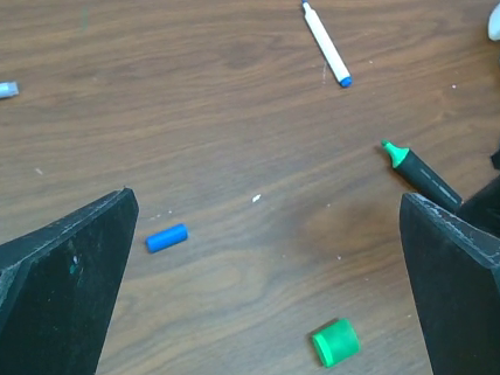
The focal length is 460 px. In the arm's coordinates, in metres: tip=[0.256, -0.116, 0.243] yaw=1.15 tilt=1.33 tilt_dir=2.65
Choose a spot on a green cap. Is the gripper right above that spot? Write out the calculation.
Green cap: at (337, 342)
Where the gripper would land: (191, 296)
Gap right in the image ≈ 0.113 m
Gap up in the image ≈ -0.033 m
Image right, in the arm's axes = (cos(yaw), sin(yaw)) = (cos(1.15), sin(1.15)) = (0.408, 0.913)
Image up, in the arm's axes = (-sin(yaw), cos(yaw)) = (-0.913, 0.408)
Move = gap right × image right + gap up × image up = 0.113 × (0.408, 0.913) + (-0.033) × (-0.913, 0.408) = (0.076, 0.090) m
Target = tip + move = (0.256, -0.116) + (0.076, 0.090) = (0.332, -0.026) m
Distance to move = √(0.076² + 0.090²) = 0.118 m
Lined up (within 0.02 m)? 0.118 ≥ 0.02, so no
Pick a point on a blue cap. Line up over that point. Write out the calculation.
Blue cap: at (173, 235)
Where the gripper would land: (191, 296)
Gap right in the image ≈ -0.018 m
Gap up in the image ≈ 0.042 m
Image right, in the arm's axes = (cos(yaw), sin(yaw)) = (cos(1.15), sin(1.15)) = (0.408, 0.913)
Image up, in the arm's axes = (-sin(yaw), cos(yaw)) = (-0.913, 0.408)
Move = gap right × image right + gap up × image up = -0.018 × (0.408, 0.913) + 0.042 × (-0.913, 0.408) = (-0.046, 0.001) m
Target = tip + move = (0.256, -0.116) + (-0.046, 0.001) = (0.210, -0.115) m
Distance to move = √((-0.046)² + 0.001²) = 0.046 m
Already lined up (within 0.02 m)? 0.046 ≥ 0.02, so no
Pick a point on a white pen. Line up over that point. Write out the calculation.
White pen: at (319, 30)
Where the gripper would land: (191, 296)
Gap right in the image ≈ 0.110 m
Gap up in the image ≈ 0.271 m
Image right, in the arm's axes = (cos(yaw), sin(yaw)) = (cos(1.15), sin(1.15)) = (0.408, 0.913)
Image up, in the arm's axes = (-sin(yaw), cos(yaw)) = (-0.913, 0.408)
Move = gap right × image right + gap up × image up = 0.110 × (0.408, 0.913) + 0.271 × (-0.913, 0.408) = (-0.203, 0.211) m
Target = tip + move = (0.256, -0.116) + (-0.203, 0.211) = (0.053, 0.095) m
Distance to move = √((-0.203)² + 0.211²) = 0.293 m
Already lined up (within 0.02 m)? 0.293 ≥ 0.02, so no
